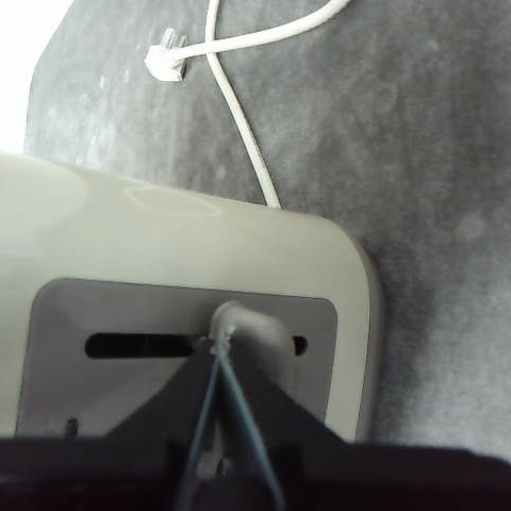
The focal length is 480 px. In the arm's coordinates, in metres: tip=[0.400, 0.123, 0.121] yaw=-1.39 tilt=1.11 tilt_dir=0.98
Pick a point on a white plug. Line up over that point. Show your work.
White plug: pixel (167, 68)
Where the gripper would land: (450, 368)
Offset right in the picture ≈ -0.200 m
Offset up in the picture ≈ 0.256 m
Picture right, in the arm's axes = (cos(yaw), sin(yaw)) = (cos(-1.39), sin(-1.39)) = (0.180, -0.984)
Picture up, in the arm's axes = (-sin(yaw), cos(yaw)) = (0.984, 0.180)
Move = offset right × picture right + offset up × picture up = -0.200 × (0.180, -0.984) + 0.256 × (0.984, 0.180) = (0.216, 0.243) m
Target = tip + move = (0.400, 0.123) + (0.216, 0.243) = (0.616, 0.366) m
Distance to move = √(0.216² + 0.243²) = 0.325 m
Lined up before the move (within 0.02 m)? 0.325 ≥ 0.02, so no
